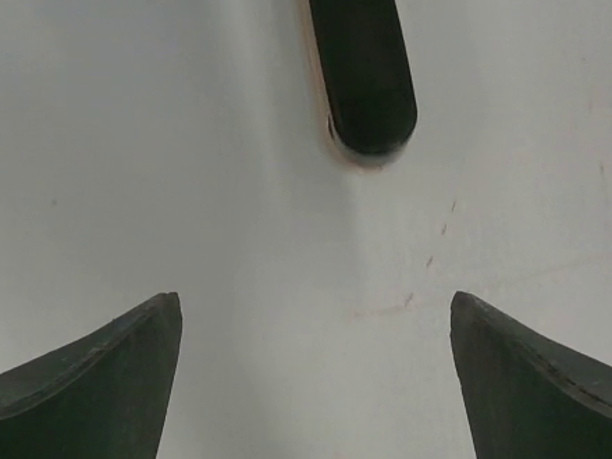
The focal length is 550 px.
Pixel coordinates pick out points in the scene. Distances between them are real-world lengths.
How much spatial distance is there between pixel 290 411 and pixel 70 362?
0.178 metres

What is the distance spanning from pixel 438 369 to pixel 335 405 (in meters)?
0.052

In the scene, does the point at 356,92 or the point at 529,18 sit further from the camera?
the point at 529,18

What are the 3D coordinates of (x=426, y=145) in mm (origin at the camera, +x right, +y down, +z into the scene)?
(52, -36, 235)

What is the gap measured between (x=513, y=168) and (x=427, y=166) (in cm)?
3.7

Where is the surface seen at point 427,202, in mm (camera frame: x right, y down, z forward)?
(54, -12, 239)

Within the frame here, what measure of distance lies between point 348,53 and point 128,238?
13.0 centimetres

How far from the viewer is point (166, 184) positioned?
0.244m

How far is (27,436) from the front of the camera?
0.072 m

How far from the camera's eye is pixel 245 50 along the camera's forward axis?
23.3cm

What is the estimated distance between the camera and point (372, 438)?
25.9 cm

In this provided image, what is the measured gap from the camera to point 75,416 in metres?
0.087

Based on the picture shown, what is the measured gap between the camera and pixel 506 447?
10.3cm

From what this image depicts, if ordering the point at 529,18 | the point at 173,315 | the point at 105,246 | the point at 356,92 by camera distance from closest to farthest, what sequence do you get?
1. the point at 173,315
2. the point at 356,92
3. the point at 529,18
4. the point at 105,246

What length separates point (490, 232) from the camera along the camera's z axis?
24.0 cm

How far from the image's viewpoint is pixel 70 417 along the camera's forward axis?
85 mm

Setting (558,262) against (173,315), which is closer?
(173,315)

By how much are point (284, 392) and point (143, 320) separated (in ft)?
0.492

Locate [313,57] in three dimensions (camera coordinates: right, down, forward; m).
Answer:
(0.003, -0.072, 0.231)

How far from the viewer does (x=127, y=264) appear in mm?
251

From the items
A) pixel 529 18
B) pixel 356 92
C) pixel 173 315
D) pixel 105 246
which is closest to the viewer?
pixel 173 315

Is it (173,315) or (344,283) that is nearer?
(173,315)

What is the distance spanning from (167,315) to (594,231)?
0.630 feet
